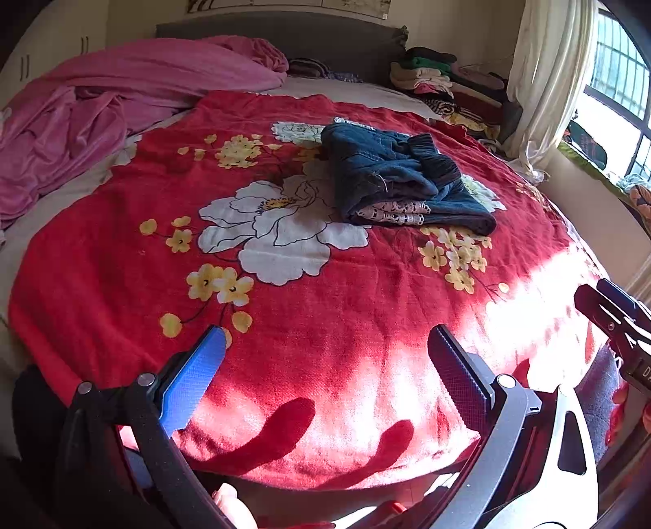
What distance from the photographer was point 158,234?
0.172 m

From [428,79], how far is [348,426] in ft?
6.439

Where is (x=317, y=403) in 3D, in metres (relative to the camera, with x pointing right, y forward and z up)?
(-0.004, 0.124, -0.080)

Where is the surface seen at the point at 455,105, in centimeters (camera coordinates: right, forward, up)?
(94.0, 137.8, 111.3)

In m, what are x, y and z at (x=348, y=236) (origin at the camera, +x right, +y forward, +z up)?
(0.019, 0.198, 0.019)

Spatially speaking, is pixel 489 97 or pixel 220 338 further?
pixel 489 97

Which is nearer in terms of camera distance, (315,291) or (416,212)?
(315,291)

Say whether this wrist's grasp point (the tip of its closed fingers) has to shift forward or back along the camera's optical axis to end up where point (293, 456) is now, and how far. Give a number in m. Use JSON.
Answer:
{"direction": "back", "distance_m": 0.026}

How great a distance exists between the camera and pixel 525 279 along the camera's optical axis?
205 millimetres

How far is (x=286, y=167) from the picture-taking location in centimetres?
27.6

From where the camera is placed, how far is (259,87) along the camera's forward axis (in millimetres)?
760

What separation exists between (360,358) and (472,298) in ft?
0.369

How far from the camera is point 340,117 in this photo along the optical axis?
0.497 metres

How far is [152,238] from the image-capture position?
6.69 inches

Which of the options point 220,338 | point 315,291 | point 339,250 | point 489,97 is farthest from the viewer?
point 489,97

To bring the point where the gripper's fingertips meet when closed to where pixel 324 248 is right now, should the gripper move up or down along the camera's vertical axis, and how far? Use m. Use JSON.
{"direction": "up", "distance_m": 0.043}

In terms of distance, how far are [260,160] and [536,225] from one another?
0.428 meters

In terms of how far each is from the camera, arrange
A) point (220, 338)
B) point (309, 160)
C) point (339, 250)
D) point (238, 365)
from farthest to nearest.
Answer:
point (309, 160)
point (339, 250)
point (238, 365)
point (220, 338)

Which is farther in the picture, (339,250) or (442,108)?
(442,108)

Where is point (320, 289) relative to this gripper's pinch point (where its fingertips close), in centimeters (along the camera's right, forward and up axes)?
(-0.3, 3.8, 1.5)

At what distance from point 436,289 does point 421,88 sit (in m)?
1.797

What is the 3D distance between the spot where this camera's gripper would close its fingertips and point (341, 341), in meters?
0.025

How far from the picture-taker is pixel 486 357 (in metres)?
0.150

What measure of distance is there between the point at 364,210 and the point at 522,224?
26.9 cm

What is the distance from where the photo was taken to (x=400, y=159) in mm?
222

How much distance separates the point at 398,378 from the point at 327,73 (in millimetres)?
1985

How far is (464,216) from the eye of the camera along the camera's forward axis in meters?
0.224
